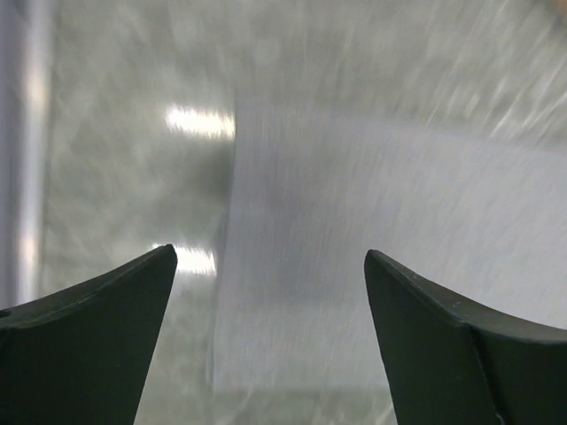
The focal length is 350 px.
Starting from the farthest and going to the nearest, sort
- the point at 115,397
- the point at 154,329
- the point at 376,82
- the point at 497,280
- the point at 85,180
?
the point at 497,280 > the point at 376,82 > the point at 85,180 > the point at 154,329 > the point at 115,397

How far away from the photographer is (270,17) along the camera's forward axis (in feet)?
0.845

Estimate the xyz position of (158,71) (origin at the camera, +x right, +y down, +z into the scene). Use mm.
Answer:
(-91, -105, 252)

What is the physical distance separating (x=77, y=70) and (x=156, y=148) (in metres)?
0.075

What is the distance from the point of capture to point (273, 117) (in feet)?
0.886

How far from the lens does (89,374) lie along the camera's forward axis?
3.40 inches

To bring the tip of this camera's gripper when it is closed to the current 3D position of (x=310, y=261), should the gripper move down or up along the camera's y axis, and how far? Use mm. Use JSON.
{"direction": "down", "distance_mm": 22}

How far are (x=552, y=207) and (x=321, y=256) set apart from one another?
0.747 feet

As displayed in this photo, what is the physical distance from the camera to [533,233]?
0.326 m

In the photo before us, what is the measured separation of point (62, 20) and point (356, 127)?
226 mm

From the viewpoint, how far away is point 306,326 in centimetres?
30.6

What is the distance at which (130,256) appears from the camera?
271 mm

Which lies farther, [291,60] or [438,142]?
[438,142]

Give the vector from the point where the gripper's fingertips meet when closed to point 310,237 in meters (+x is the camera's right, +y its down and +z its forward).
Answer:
(0.030, 0.002, 0.142)

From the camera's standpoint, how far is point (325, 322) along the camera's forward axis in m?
0.308

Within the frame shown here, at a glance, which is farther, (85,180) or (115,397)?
(85,180)

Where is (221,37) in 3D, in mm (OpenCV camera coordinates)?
(-45, -131, 255)

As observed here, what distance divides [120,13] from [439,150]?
0.269 metres

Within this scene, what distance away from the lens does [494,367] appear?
0.059 metres

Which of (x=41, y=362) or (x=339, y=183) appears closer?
(x=41, y=362)

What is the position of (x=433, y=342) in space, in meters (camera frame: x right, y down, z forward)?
(0.036, 0.031, 0.083)

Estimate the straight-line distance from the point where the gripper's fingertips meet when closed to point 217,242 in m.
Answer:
0.139

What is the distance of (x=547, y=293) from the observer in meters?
0.340

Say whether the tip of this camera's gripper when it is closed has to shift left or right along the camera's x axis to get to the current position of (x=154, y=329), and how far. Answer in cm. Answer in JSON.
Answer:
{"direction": "left", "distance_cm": 4.2}

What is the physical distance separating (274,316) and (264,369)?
2.01 inches

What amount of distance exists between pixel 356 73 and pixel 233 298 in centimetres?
20.9

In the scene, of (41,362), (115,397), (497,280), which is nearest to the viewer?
(41,362)
